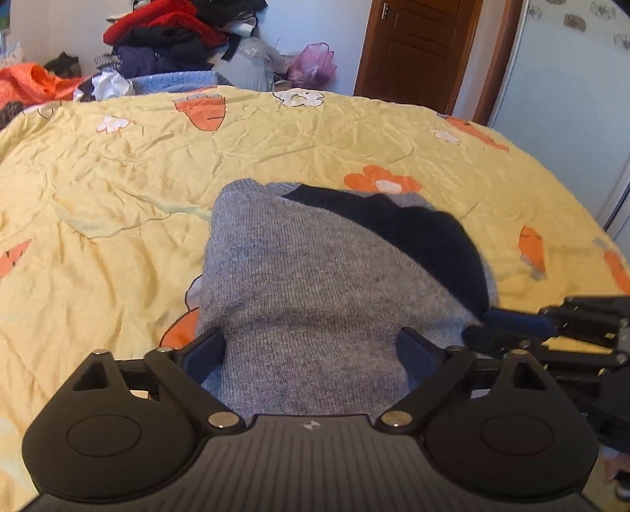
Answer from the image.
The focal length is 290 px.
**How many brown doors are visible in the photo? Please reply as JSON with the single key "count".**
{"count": 1}

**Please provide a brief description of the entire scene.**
A folded grey fabric item with a black section lies on a yellow cover decorated with orange and white motifs, with black gripper parts in the foreground. Behind it are a pile of clothes, some plastic bags and a brown door.

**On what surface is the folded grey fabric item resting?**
It is resting on a yellow fabric cover with a printed pattern.

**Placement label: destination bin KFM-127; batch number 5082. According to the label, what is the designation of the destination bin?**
The destination bin is KFM-127.

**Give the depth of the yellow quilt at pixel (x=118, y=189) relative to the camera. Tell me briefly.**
Maybe 258 mm.

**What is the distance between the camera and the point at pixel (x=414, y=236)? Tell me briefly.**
I'd say 202 mm.

